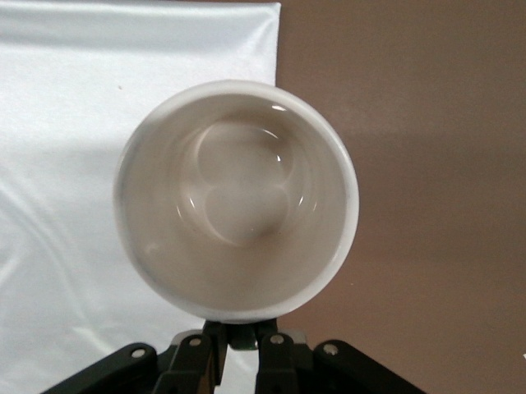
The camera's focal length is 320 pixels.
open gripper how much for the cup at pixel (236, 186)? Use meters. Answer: Roughly 0.095 m.
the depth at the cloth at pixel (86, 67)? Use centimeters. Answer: Roughly 29.7 cm.
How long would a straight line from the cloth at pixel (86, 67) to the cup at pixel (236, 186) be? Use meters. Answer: Roughly 0.212 m.
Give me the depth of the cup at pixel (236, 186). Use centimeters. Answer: Roughly 20.3 cm.
